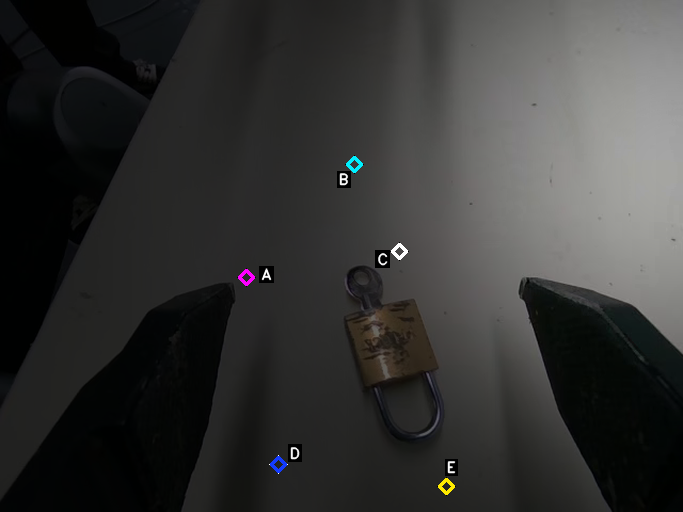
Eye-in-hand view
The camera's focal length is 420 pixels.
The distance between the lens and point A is 0.146m.
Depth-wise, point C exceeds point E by 0.034m.
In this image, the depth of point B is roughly 0.168m.
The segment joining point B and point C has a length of 0.042m.
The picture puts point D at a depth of 0.119m.
